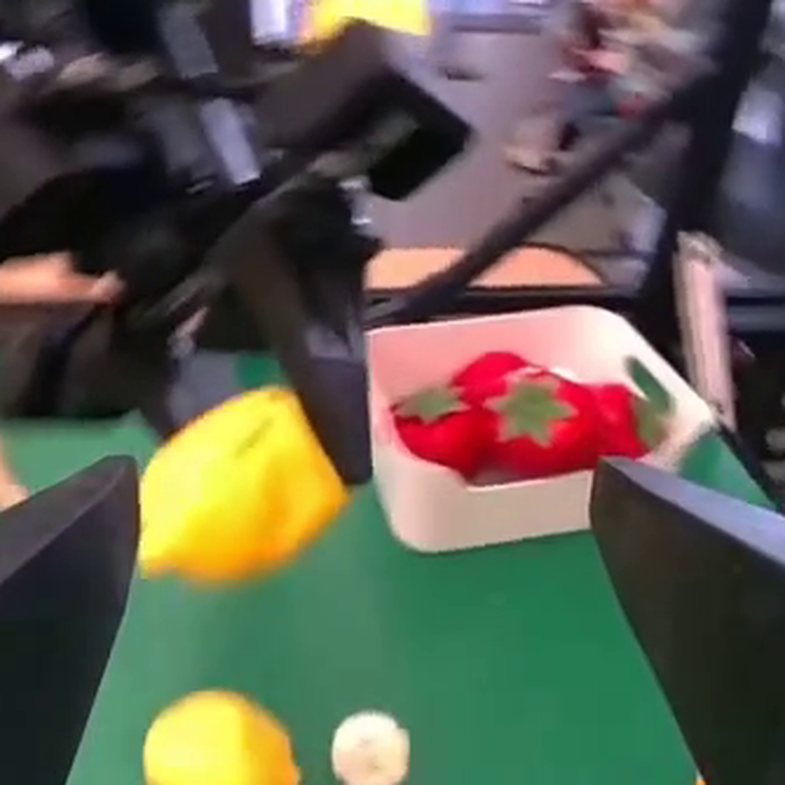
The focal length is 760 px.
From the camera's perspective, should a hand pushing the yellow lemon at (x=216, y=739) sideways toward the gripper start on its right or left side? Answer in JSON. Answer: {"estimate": "left"}
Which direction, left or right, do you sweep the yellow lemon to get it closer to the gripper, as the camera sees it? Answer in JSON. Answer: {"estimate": "right"}
